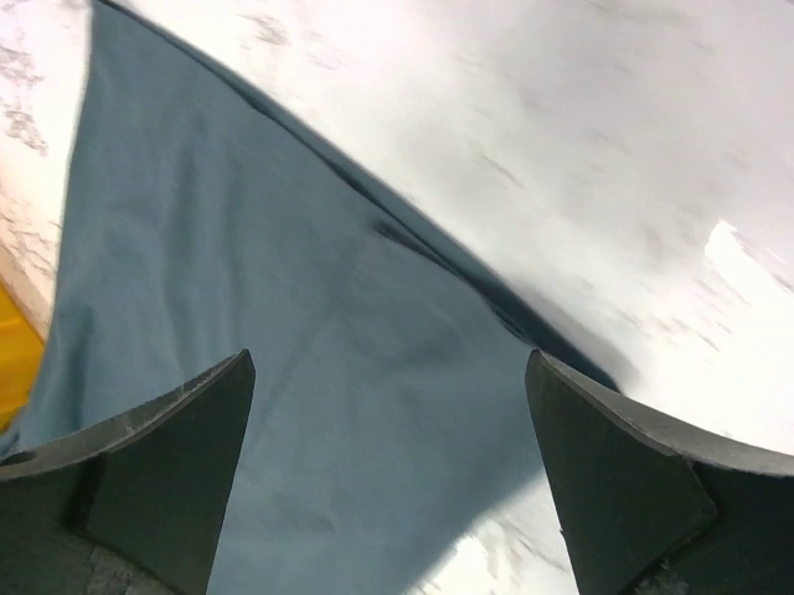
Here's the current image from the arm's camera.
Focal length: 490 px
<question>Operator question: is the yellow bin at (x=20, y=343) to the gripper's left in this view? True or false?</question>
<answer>True.</answer>
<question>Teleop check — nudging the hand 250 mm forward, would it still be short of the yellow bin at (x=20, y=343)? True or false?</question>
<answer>False.</answer>
